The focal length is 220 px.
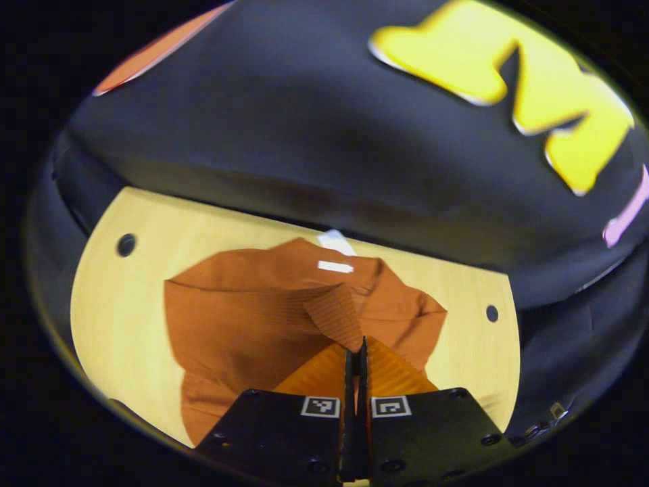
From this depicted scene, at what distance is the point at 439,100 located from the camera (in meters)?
0.128

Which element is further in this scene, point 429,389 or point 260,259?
point 260,259

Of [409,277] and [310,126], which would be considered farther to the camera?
[409,277]

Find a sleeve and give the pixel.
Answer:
(334, 314)

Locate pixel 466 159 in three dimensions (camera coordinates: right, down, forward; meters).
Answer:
(0.144, -0.104, 0.175)

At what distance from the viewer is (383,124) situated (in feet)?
0.536

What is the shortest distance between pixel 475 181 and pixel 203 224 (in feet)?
1.507

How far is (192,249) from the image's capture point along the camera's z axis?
35.1 centimetres

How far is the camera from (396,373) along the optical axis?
8.4cm

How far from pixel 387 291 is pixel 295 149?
0.311m

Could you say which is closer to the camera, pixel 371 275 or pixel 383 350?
pixel 383 350

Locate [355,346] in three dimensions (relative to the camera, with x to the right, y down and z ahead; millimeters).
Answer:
(17, 71, 117)

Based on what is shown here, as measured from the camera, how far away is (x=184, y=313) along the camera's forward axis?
277 mm

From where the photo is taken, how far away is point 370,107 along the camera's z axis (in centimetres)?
15.0

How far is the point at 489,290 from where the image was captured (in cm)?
44.1

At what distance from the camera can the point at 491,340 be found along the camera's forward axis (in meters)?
0.364

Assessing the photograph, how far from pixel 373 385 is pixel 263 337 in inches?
9.97

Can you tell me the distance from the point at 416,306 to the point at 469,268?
22.4 cm
